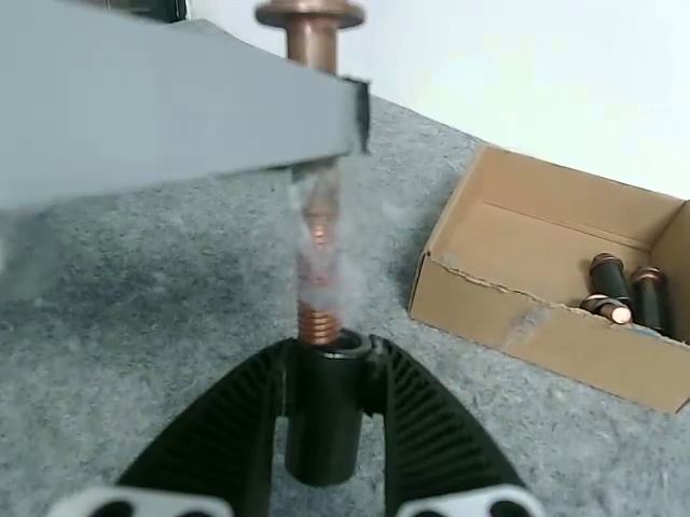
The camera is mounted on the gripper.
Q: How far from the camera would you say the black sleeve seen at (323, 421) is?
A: 119 mm.
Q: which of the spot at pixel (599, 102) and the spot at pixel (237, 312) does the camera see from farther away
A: The spot at pixel (599, 102).
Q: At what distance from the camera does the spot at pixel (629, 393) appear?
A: 256 mm.
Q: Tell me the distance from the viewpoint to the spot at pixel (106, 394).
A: 230 mm.
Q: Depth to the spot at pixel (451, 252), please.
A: 338 mm.
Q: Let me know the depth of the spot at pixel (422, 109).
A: 521 mm.
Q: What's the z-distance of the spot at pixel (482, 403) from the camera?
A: 247 mm.
